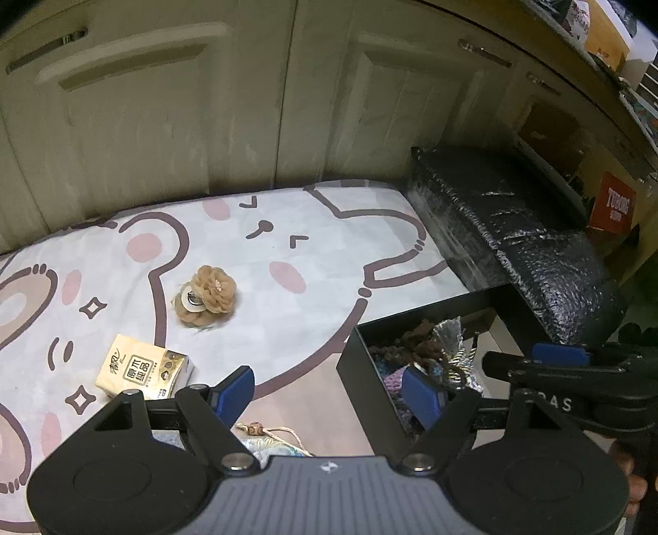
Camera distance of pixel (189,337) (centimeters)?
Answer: about 25.9 cm
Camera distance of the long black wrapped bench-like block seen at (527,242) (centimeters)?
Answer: about 31.1 cm
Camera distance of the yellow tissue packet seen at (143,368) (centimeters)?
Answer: about 20.9 cm
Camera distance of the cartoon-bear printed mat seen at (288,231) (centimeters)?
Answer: about 35.6 cm
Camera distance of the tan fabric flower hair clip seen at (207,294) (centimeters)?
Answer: about 25.3 cm
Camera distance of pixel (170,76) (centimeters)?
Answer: about 22.4 cm
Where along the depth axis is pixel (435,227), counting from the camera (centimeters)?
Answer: about 39.1 cm
